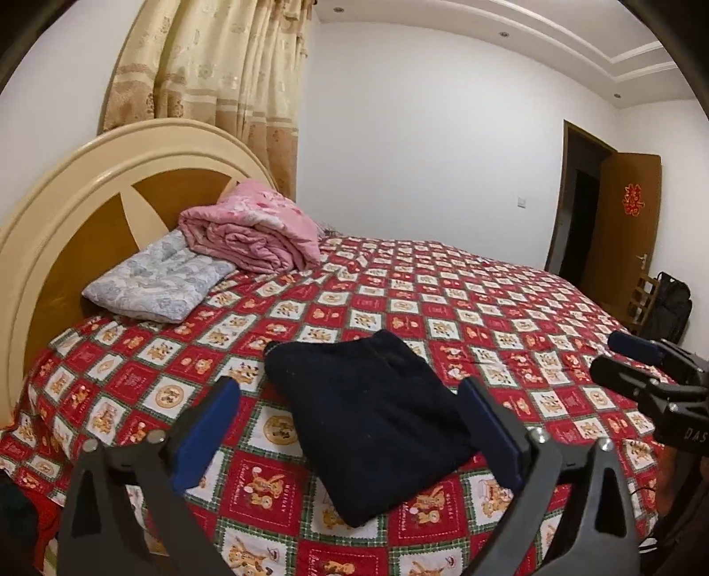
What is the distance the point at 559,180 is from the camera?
183.7 cm

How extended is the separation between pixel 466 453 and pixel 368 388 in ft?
0.52

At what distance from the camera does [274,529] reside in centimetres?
20.8

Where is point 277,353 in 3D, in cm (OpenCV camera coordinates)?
(-10.6, 7.9, 40.3)

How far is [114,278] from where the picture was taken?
50.9cm

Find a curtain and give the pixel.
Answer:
(222, 84)

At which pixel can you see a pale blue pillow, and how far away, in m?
(160, 279), 0.604 m

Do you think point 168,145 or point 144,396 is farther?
point 168,145

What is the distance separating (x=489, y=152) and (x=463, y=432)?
2.44m

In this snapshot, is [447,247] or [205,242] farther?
[447,247]

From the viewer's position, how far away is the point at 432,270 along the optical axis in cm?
108.0

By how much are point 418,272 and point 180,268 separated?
33.42 inches

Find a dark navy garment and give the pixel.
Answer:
[372,417]

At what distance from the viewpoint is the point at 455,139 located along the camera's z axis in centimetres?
187.1

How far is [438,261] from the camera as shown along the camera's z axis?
48.49 inches

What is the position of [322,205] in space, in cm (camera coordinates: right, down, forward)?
(-20.0, -80.0, 214.5)

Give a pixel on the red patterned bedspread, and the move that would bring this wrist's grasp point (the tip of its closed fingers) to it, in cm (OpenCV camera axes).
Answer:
(443, 310), offset (26.9, -1.1, 58.6)

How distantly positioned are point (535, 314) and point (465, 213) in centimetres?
164.2

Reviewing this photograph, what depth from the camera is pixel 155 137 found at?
57.0cm

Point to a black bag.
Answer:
[669,306]

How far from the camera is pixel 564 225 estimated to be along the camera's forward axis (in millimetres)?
3263

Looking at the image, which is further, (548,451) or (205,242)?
(205,242)

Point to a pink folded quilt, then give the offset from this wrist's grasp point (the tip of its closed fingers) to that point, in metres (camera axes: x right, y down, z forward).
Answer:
(253, 231), offset (-0.304, -0.267, 0.697)
